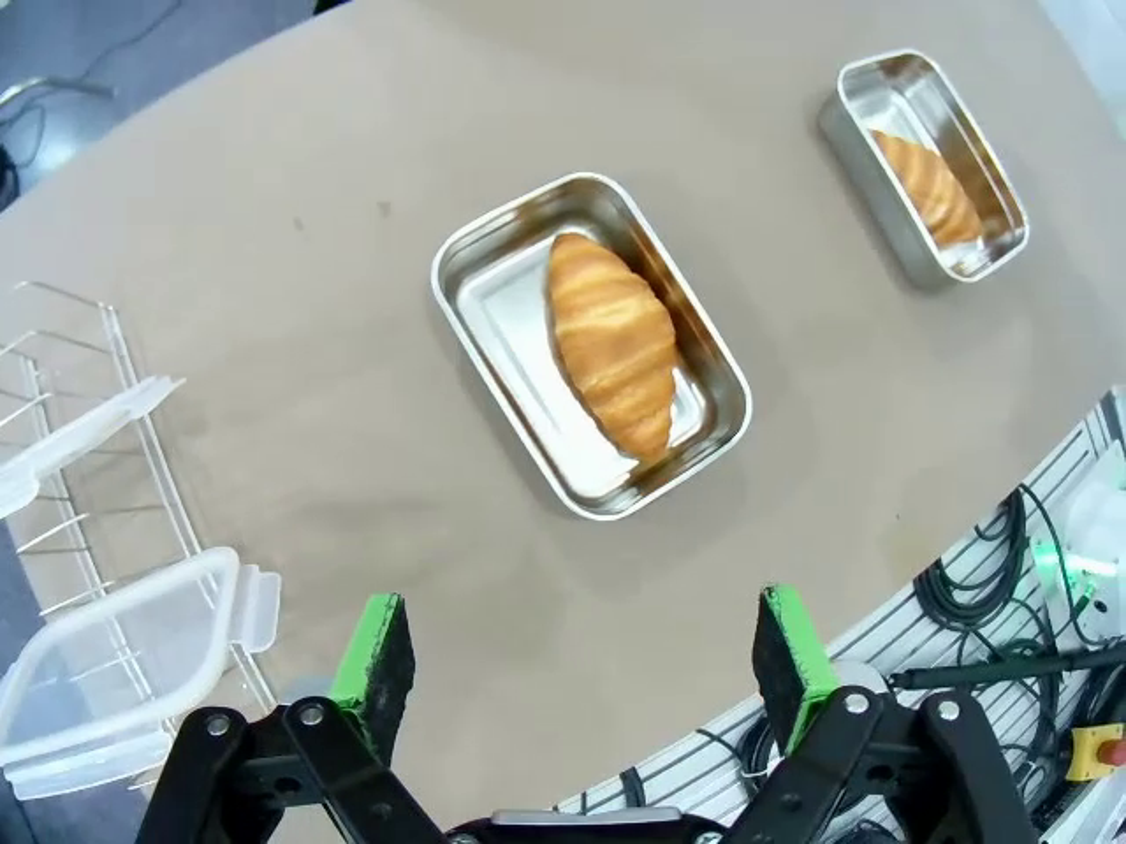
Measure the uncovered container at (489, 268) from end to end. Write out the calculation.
True span: about 19.0 cm
Edge pixels: (507, 204), (678, 483)
Span in the image = sqrt((678 - 507)^2 + (483 - 204)^2) = 327 px
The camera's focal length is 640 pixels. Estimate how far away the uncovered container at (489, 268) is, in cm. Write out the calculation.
Depth = focal length * true span / span in the image = 640 * 19.0 / 327 = 37.2 cm
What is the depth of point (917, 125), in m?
0.441
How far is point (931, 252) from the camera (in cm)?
39.5
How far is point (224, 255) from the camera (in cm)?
37.8
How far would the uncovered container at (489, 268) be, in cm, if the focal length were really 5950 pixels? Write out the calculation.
Depth = focal length * true span / span in the image = 5950 * 19.0 / 327 = 345.7 cm
